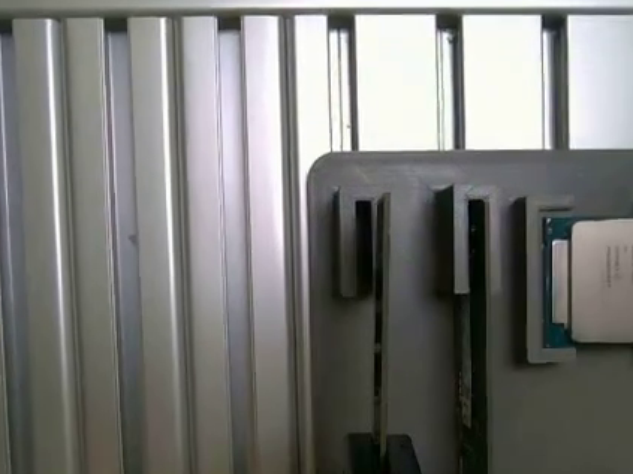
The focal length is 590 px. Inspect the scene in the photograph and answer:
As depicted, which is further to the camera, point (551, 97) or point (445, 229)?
point (551, 97)

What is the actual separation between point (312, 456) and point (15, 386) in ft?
0.361

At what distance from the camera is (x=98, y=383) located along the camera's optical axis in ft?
0.688

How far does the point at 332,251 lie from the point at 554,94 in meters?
0.103

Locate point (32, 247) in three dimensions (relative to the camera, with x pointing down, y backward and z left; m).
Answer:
(0.004, -0.212, 0.101)

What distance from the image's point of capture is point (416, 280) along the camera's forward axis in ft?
0.679

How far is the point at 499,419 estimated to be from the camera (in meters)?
0.205

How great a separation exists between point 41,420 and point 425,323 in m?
0.142

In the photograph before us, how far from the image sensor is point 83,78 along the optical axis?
21.5cm

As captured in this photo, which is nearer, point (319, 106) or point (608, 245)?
point (608, 245)

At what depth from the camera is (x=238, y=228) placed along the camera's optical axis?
21.7 centimetres

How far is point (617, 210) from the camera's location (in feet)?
0.687

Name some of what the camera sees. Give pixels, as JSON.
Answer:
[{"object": "ram", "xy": [377, 352]}]

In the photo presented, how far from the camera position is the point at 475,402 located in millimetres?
187

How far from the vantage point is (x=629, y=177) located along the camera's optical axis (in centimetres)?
21.1

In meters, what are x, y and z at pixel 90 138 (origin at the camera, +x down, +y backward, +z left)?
(-0.035, -0.215, 0.081)

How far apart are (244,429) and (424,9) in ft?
0.548
